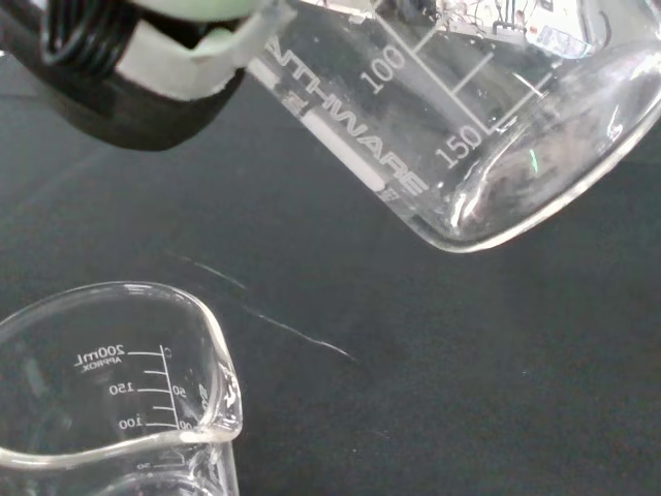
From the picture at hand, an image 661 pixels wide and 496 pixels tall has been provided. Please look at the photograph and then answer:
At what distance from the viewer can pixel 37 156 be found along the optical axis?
50.7 cm

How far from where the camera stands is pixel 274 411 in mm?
287

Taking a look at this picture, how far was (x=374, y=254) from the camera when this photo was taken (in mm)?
392

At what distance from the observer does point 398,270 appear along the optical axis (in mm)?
378

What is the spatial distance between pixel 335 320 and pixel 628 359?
0.148 m

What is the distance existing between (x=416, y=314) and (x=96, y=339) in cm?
18.0

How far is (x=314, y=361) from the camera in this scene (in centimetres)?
31.4

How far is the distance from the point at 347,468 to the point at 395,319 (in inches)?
3.87

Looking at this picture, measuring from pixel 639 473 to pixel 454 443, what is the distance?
74mm

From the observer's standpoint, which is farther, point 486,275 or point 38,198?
point 38,198

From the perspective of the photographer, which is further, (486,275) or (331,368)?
(486,275)

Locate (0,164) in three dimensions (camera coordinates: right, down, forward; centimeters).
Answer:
(-25.8, -6.6, 49.5)

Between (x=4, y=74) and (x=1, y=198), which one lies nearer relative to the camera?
(x=1, y=198)

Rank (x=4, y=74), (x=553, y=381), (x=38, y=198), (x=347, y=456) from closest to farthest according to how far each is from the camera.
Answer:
(x=347, y=456) < (x=553, y=381) < (x=38, y=198) < (x=4, y=74)

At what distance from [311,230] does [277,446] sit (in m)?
0.174

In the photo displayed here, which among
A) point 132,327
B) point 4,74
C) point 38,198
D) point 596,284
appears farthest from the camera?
point 4,74

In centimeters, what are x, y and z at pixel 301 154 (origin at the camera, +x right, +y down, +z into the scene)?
(-2.6, -7.7, 51.2)

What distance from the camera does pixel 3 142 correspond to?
532mm

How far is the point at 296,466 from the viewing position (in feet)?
0.861

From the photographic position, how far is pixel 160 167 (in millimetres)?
491

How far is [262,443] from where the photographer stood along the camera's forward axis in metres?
0.272

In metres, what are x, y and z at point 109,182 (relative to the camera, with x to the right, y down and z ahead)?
(-0.166, -0.050, 0.472)

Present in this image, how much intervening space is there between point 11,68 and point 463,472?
655mm
